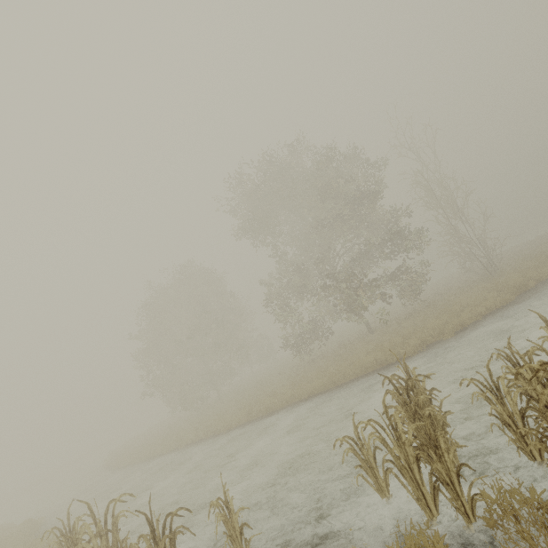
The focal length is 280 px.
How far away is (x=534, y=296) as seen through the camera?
41.0 feet

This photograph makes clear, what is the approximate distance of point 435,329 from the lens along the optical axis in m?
13.8

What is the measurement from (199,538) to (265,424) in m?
7.23

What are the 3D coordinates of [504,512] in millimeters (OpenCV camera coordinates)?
(2171, 2249, 2708)

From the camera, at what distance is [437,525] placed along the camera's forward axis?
399 cm

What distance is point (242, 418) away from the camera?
16.2 metres

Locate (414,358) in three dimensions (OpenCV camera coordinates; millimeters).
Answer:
(5978, 3602, 12192)

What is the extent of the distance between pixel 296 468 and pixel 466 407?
15.4 ft

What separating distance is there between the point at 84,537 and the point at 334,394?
11.0 m

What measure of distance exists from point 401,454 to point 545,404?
214cm

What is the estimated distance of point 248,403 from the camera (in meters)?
18.8

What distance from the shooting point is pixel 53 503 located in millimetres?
22282

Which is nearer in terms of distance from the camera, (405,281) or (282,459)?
(282,459)

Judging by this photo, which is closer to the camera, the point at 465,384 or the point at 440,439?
the point at 440,439

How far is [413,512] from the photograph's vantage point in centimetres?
443

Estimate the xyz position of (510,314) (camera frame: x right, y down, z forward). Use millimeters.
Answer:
(9586, 1660, 11635)

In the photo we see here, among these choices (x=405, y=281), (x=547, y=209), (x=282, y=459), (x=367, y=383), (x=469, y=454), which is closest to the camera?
(x=469, y=454)

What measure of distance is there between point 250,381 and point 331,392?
81.1 ft

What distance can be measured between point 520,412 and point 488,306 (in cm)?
1145

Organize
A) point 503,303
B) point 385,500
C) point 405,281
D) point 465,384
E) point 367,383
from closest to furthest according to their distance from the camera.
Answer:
1. point 385,500
2. point 465,384
3. point 367,383
4. point 503,303
5. point 405,281

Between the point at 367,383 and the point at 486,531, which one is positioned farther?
the point at 367,383

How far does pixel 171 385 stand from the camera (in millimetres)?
27103
